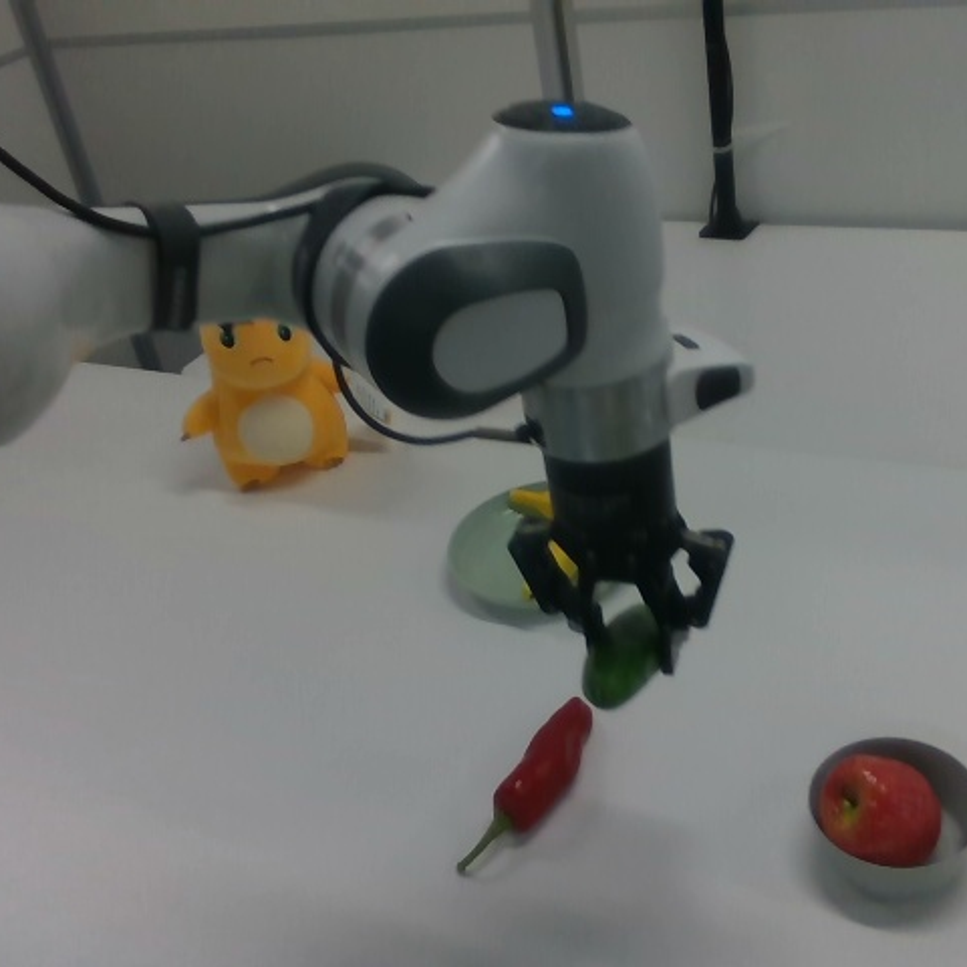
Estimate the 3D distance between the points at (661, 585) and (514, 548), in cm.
9.3
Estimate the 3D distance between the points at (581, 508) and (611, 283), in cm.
14.2
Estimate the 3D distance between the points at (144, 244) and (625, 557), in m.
0.32
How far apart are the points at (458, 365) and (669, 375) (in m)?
0.14
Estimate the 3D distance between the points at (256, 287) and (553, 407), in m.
0.17
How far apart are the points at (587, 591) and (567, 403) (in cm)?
15.2
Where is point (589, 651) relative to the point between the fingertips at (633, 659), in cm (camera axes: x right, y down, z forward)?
-2.9, -0.6, -0.8
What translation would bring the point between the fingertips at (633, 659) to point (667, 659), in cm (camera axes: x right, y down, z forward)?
2.0, -0.4, -2.5
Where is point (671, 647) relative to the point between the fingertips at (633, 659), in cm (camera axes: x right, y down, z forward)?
2.2, -1.1, -2.6
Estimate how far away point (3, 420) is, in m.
0.49
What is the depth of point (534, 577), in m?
0.76
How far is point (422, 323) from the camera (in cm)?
55.7
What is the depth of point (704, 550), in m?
0.72
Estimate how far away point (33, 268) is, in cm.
49.0
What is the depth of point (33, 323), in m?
0.48
